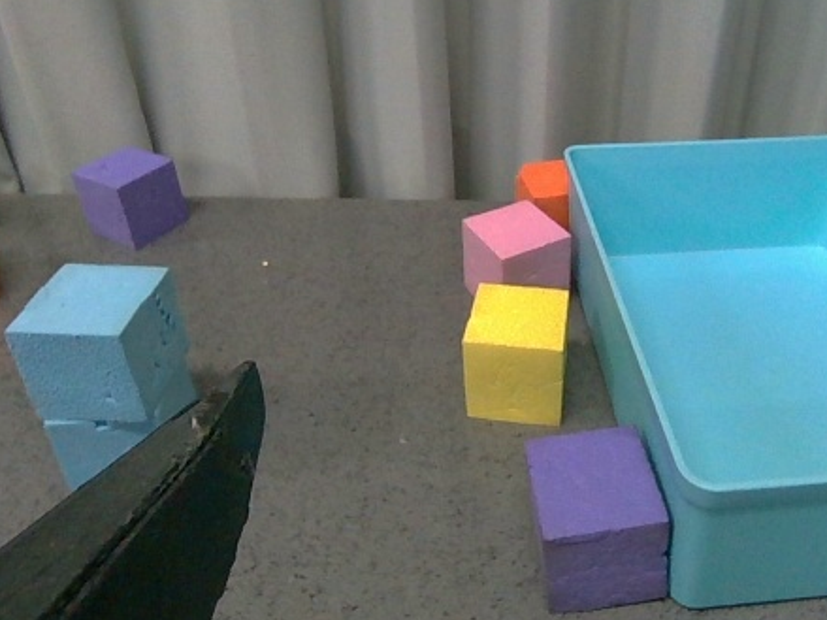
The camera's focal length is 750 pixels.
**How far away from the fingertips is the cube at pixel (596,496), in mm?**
273 mm

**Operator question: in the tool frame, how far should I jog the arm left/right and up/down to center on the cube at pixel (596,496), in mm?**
right by 39 mm / down by 218 mm

